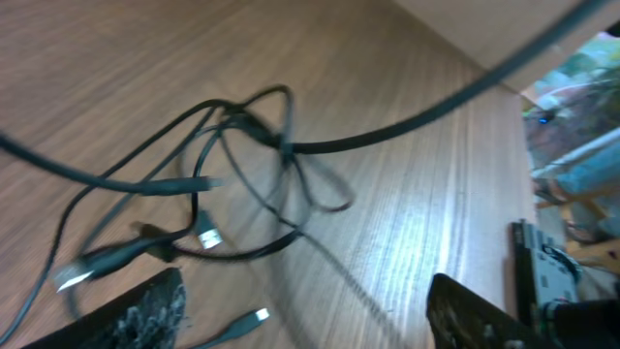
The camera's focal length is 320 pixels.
does the gripper need to shift left to line up with the small plug @ (205, 229)
Write 1 for yes and 0 for no. 1
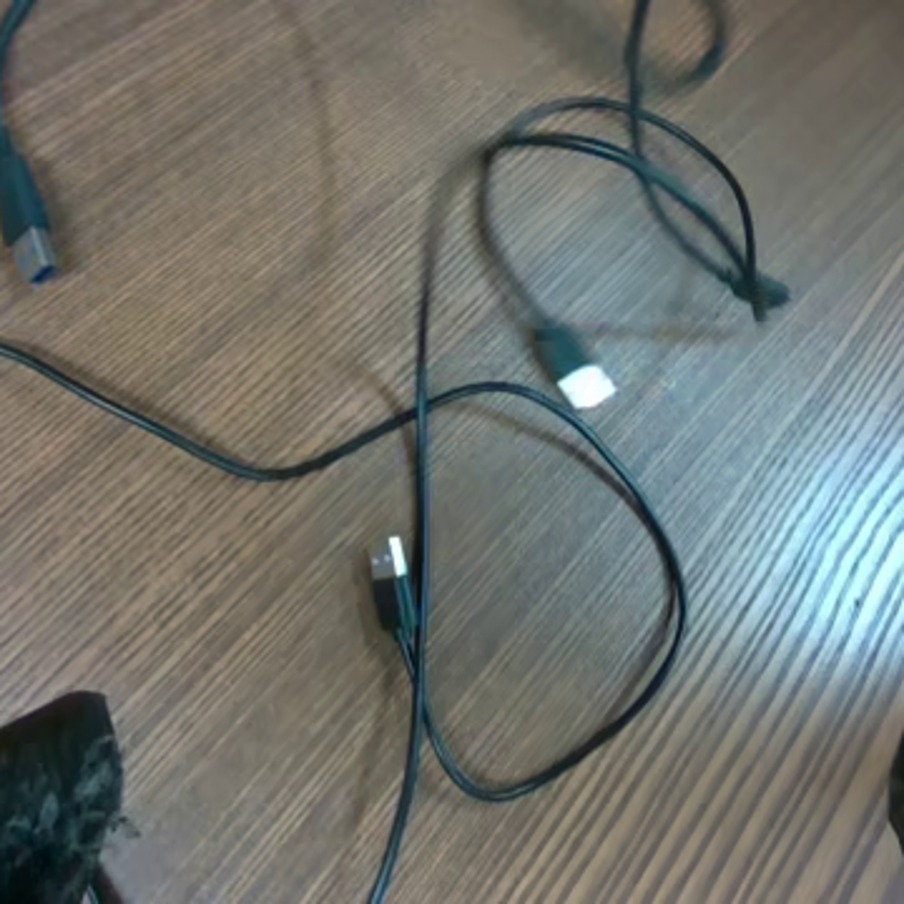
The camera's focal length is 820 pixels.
does the gripper need to shift left to line up with the small plug @ (568, 362)
Write 1 for yes and 0 for no. 0
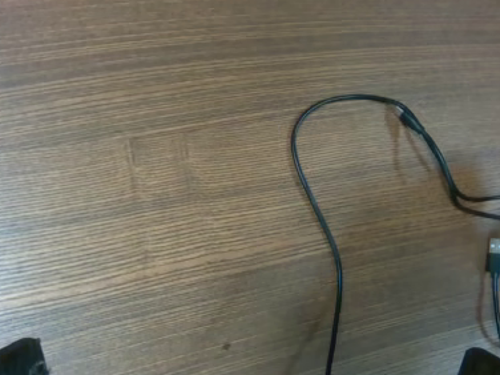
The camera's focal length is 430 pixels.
does the gripper need to shift left to line up with the small plug @ (498, 250)
Write 1 for yes and 0 for no. 0
